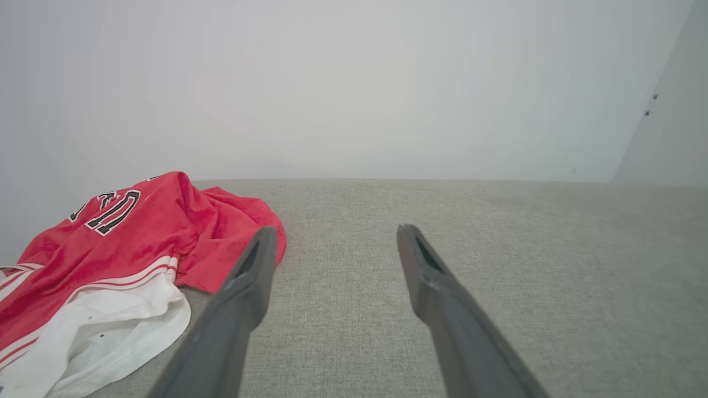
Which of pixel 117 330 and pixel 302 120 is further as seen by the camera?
pixel 302 120

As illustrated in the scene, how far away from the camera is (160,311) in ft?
0.770

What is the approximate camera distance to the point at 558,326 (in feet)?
0.825

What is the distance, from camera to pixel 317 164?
69.1 centimetres

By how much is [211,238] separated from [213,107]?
42.3 centimetres

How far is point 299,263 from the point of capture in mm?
305

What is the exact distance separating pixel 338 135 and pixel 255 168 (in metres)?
0.207

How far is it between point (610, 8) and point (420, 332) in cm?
70.4

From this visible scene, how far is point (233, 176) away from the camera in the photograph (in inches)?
27.26

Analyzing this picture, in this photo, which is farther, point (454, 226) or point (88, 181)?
point (88, 181)

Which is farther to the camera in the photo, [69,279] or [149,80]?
[149,80]

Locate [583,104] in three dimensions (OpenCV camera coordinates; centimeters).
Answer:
(48.8, -20.1, 65.2)

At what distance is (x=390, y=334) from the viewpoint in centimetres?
24.2

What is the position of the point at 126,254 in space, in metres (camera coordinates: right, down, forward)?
(-0.225, 0.056, 0.288)

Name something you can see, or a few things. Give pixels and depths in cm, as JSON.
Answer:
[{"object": "garment", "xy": [100, 264], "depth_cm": 28.1}]

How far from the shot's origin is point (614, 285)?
29.0cm

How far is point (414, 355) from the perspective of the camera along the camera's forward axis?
229mm

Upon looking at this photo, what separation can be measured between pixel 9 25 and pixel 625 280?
3.373 ft
